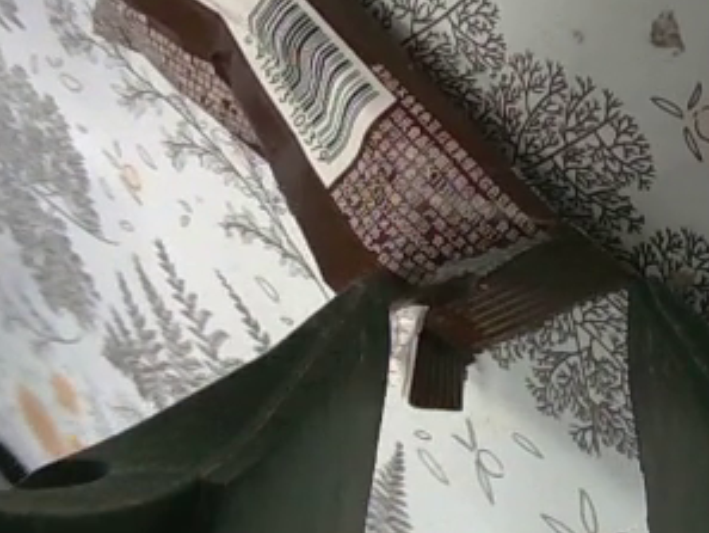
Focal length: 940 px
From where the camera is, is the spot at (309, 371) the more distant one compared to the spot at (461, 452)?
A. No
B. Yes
A
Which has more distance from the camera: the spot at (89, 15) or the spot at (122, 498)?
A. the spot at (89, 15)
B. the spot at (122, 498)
A
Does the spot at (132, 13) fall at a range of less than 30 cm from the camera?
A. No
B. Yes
B
